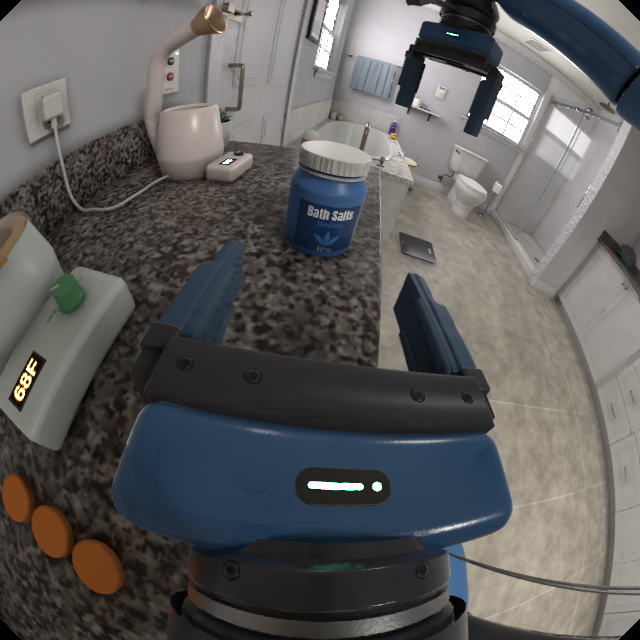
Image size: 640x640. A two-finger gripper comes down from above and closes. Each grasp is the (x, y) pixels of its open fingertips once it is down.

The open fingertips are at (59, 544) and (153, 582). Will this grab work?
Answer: No

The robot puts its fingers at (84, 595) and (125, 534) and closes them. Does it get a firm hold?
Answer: Yes

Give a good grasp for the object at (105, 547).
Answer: [[95, 528], [107, 601]]

